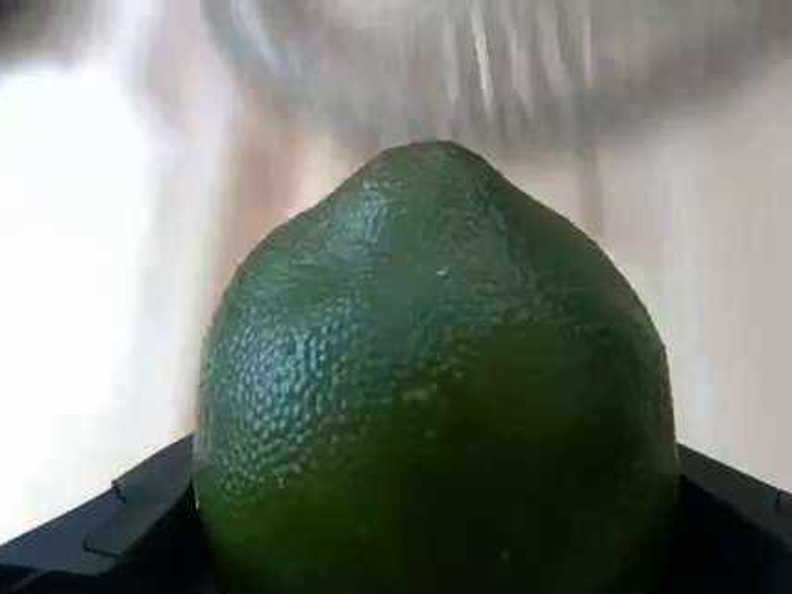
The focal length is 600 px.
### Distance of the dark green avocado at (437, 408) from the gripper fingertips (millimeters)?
approx. 50 mm

